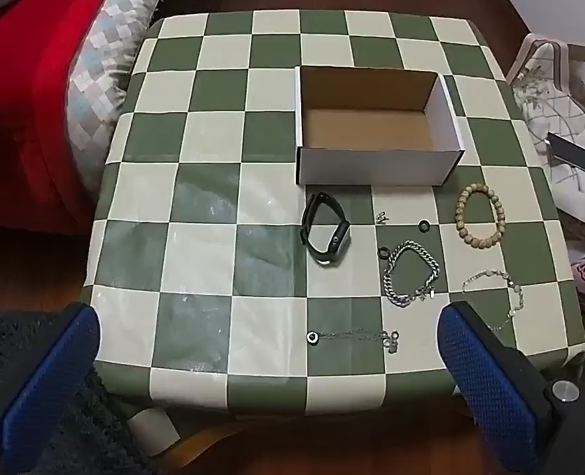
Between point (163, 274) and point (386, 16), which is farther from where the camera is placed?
point (386, 16)

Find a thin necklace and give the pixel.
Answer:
(354, 337)

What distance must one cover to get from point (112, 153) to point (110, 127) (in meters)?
0.080

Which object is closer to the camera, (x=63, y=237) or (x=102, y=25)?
(x=102, y=25)

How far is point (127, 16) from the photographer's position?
1.934 feet

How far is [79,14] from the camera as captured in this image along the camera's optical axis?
1.736ft

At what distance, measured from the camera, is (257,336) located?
39.2 cm

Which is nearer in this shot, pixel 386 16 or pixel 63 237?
pixel 386 16

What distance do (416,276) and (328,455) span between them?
49.7 centimetres

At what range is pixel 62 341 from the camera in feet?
0.283

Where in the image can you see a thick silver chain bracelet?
[410, 274]

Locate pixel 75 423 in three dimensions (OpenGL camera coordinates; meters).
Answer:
(-0.191, -0.177, -0.306)

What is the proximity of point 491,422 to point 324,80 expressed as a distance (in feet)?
1.449

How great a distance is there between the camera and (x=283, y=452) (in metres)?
0.725

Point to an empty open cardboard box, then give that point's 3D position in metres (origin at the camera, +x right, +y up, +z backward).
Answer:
[374, 126], at (0.105, 0.138, -0.494)

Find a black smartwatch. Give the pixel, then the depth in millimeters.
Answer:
[324, 227], 440 millimeters

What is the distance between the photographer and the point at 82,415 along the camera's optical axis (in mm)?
313

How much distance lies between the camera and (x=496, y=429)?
0.256 feet

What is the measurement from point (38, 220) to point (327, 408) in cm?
60.2

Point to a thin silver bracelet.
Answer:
[496, 299]

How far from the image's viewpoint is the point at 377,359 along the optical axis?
1.260ft

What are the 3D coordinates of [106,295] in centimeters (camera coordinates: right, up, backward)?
(-19.5, -6.7, -40.0)

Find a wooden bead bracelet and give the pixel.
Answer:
(480, 214)
